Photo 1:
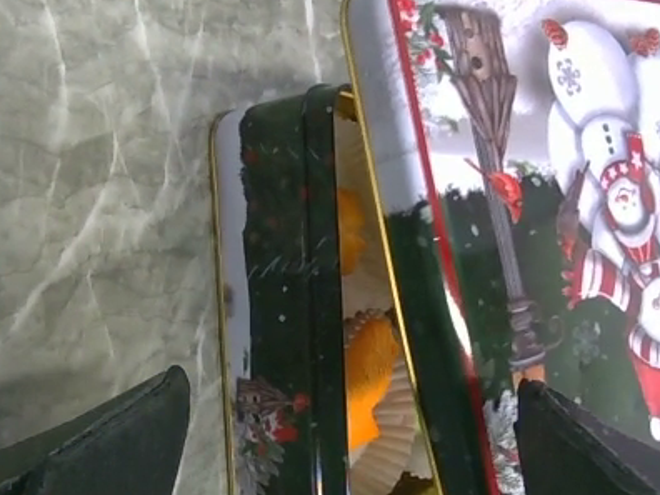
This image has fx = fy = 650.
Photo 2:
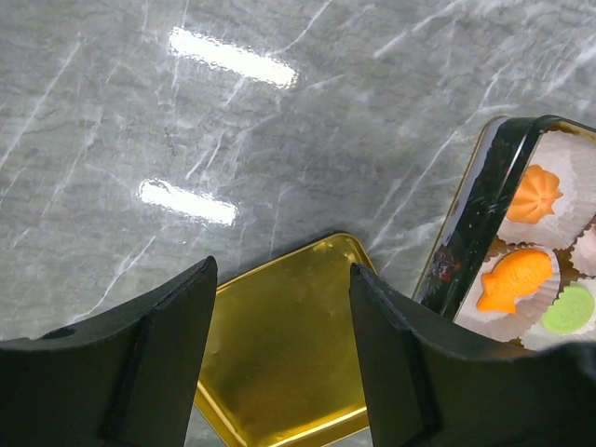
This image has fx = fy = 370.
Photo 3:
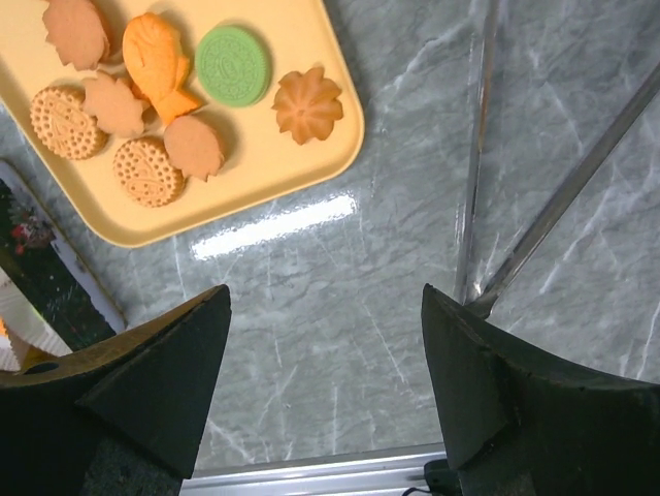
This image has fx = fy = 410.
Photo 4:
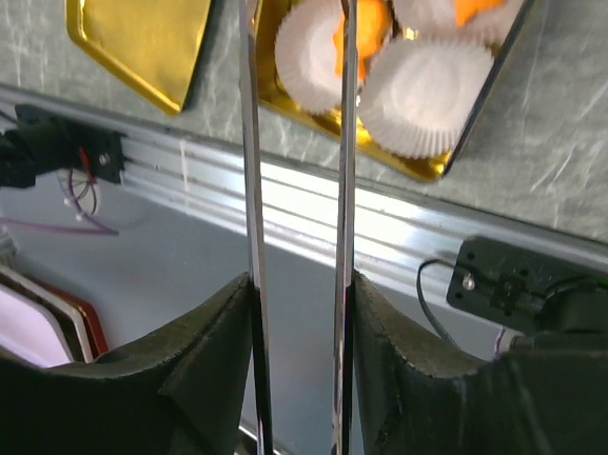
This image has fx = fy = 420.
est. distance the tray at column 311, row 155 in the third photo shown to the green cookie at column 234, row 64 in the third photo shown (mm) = 69
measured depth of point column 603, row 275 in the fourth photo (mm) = 288
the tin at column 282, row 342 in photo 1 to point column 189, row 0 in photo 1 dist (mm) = 125
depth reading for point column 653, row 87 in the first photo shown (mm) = 211
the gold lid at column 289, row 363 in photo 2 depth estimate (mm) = 305
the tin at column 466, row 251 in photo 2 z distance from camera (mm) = 240
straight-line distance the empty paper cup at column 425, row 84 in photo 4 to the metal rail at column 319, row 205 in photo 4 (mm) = 148
